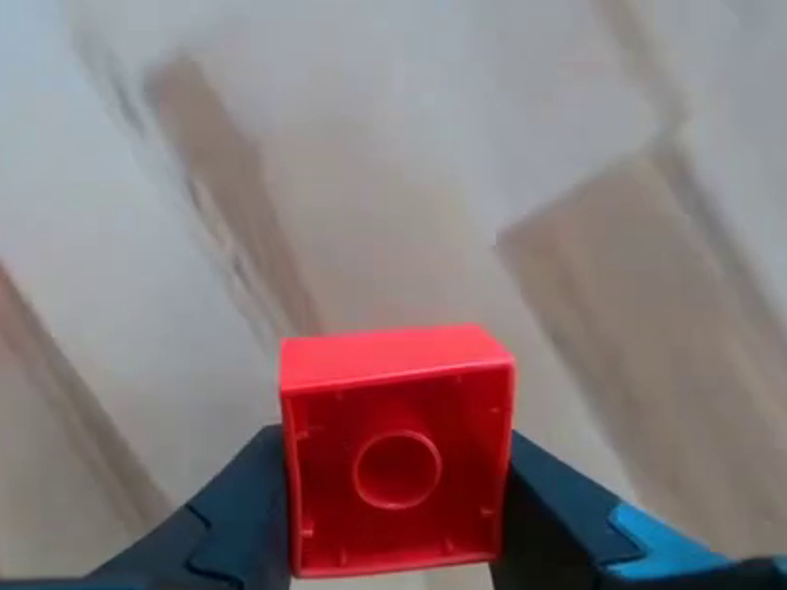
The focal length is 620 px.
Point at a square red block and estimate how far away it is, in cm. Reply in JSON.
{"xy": [397, 451], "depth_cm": 8.7}
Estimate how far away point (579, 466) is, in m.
0.13
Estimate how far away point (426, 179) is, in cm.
12.1
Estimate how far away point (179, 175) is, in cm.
12.3
